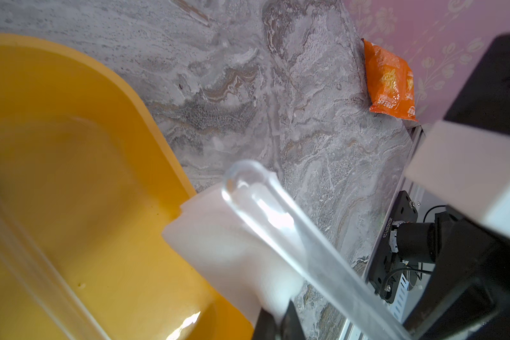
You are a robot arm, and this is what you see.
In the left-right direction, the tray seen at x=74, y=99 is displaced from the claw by 5.4in left.
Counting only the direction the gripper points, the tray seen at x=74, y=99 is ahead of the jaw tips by 3.7in.
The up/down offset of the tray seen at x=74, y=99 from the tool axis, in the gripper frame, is 2.9in up.
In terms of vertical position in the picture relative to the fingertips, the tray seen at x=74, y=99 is further up.
